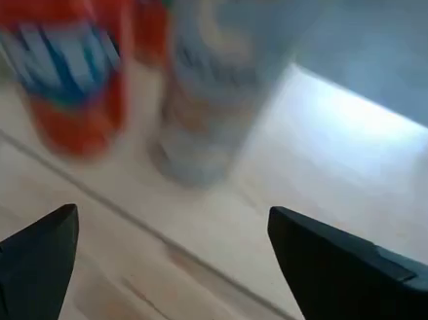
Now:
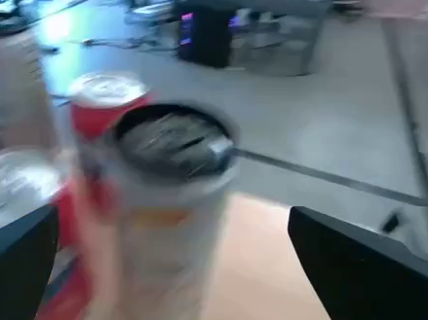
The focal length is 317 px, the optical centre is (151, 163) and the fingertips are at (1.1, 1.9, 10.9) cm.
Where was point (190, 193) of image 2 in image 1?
out of view
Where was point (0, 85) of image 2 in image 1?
out of view
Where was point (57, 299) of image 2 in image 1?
[81, 112]
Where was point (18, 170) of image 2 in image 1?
out of view
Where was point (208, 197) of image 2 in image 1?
out of view
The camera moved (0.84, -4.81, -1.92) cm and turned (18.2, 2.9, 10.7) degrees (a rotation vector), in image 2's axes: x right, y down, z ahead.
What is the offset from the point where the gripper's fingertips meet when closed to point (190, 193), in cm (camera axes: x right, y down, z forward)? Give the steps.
Same point in image 1: out of view, so can't triangulate
Estimated depth ≈ 11.2 cm
Right of the camera = (x − centre x) × depth / focal length = (190 − 151) × 11.2 / 317 = 1.4 cm
Down from the camera = (y − centre y) × depth / focal length = (193 − 163) × 11.2 / 317 = 1.1 cm
From the fingertips = (right, down, depth) − fingertips = (1.4, 1.1, 11.2) − (1.1, 1.9, 10.9) = (0.3, -0.8, 0.3) cm
Between the fingers? maybe
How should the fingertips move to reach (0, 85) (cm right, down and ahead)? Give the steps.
Same point in image 1: out of view, so can't triangulate
Estimated depth ≈ 23.6 cm
Right of the camera = (x − centre x) × depth / focal length = (0 − 151) × 23.6 / 317 = -11.2 cm
Down from the camera = (y − centre y) × depth / focal length = (85 − 163) × 23.6 / 317 = -5.8 cm
From the fingertips = (right, down, depth) − fingertips = (-11.2, -5.8, 23.6) − (1.1, 1.9, 10.9) = (-12.3, -7.7, 12.7) cm
Between the fingers? no
